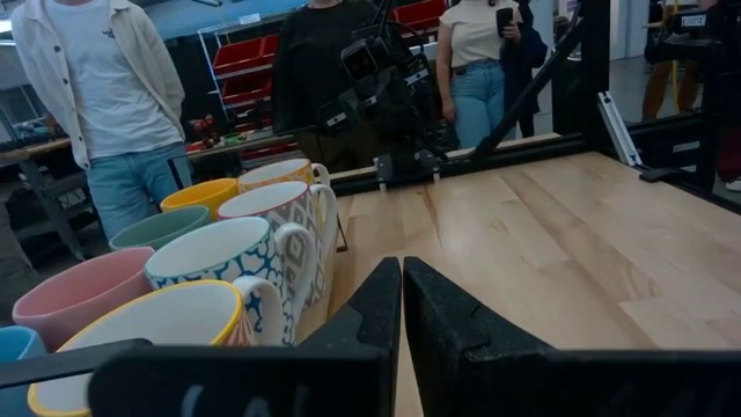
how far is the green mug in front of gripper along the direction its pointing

25.9 cm

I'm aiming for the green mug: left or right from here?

left

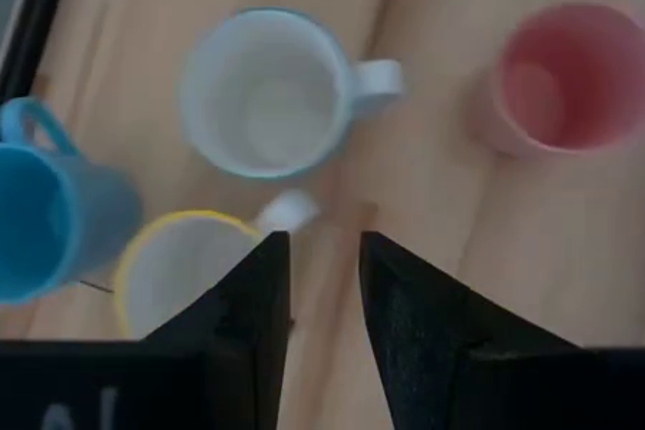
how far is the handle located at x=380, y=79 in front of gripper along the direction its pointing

12.8 cm

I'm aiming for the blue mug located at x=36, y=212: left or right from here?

left

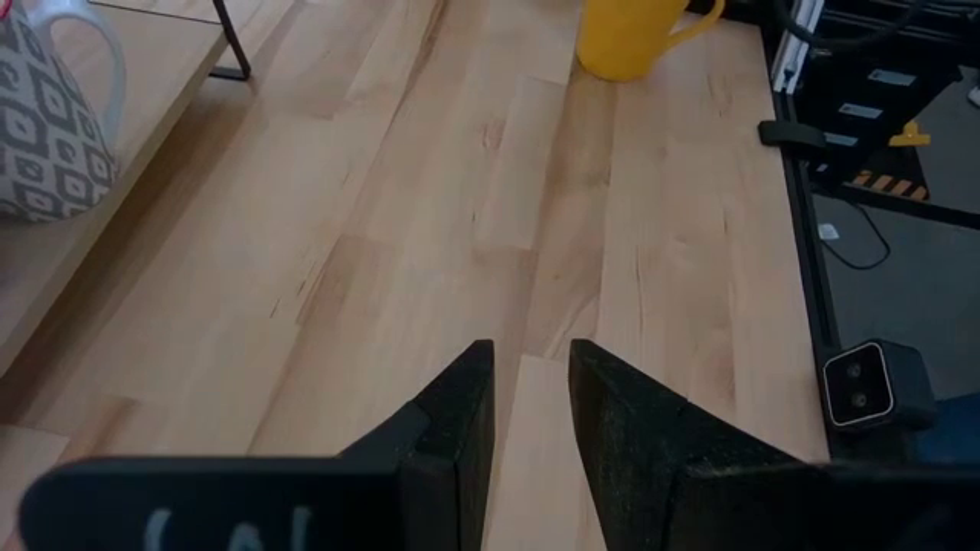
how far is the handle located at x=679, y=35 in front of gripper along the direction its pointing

39.3 cm

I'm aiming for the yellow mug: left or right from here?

right

